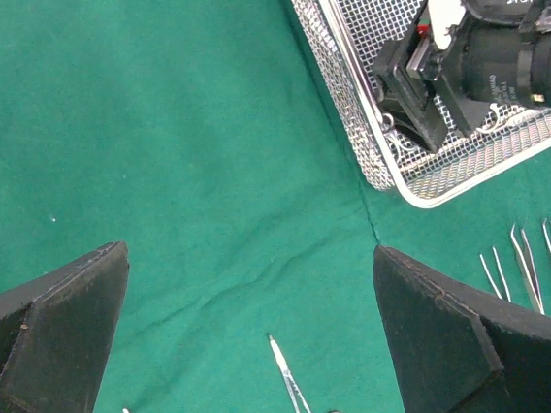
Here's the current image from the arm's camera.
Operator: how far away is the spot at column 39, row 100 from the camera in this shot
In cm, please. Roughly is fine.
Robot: 31cm
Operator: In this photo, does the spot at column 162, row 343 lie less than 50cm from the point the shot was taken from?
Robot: Yep
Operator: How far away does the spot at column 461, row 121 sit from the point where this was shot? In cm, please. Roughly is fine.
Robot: 28cm
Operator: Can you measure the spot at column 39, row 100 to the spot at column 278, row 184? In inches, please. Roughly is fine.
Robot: 8in
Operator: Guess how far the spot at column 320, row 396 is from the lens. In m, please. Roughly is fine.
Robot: 0.39m
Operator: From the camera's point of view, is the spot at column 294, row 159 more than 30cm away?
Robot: Yep
